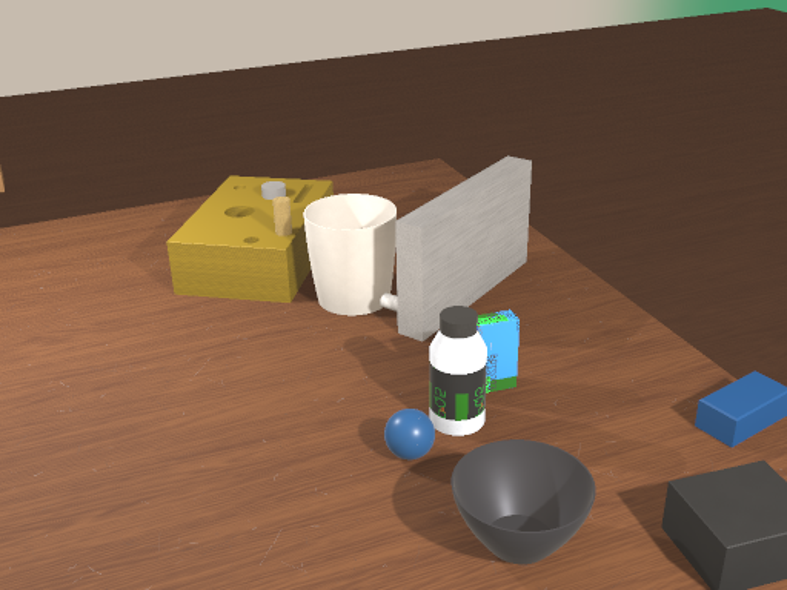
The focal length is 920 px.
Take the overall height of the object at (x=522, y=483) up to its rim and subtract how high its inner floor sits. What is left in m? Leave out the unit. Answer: 0.05
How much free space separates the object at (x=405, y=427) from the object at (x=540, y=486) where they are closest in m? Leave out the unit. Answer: 0.06
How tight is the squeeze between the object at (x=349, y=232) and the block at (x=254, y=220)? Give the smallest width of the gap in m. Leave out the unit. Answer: 0.02
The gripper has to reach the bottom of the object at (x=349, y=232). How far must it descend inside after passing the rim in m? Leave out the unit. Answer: 0.10
